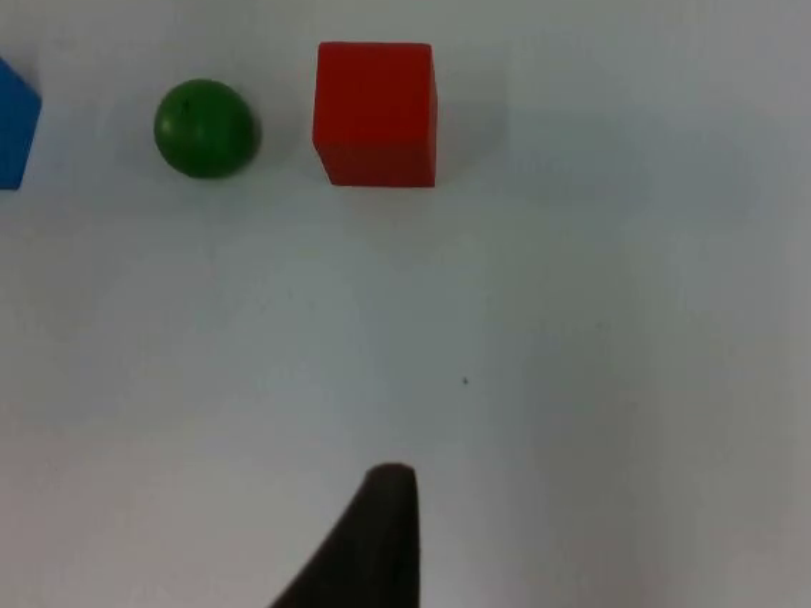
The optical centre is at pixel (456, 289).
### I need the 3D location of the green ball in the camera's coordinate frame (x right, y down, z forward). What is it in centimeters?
(-10.8, -6.9, 37.7)

